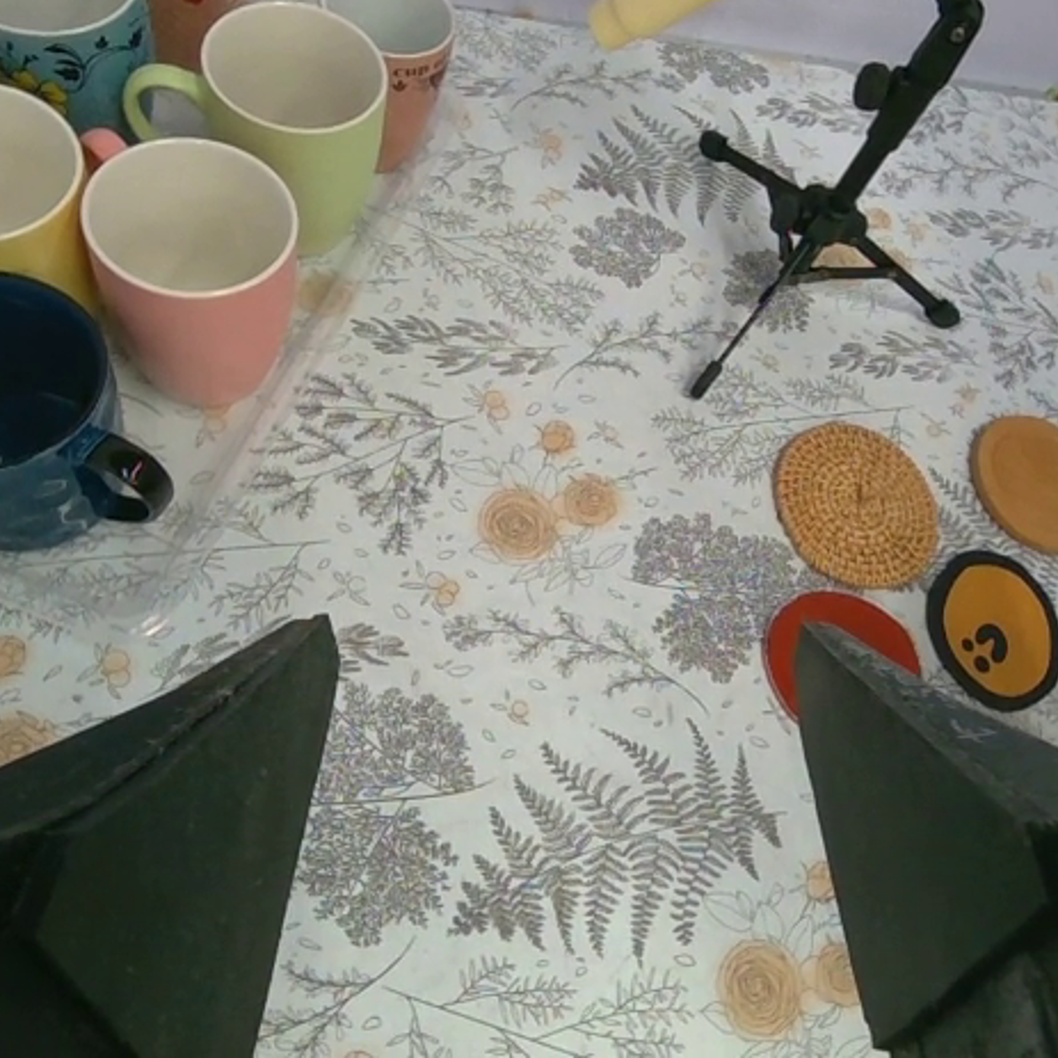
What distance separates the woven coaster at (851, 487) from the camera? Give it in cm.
~54.7 centimetres.
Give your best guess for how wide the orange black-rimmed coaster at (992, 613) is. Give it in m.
~0.085 metres.
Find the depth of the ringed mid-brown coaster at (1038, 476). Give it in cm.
~58.3 centimetres.
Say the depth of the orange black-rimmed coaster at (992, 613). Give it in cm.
~53.7 centimetres.
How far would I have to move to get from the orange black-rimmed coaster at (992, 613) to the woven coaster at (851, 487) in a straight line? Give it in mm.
~103 millimetres.
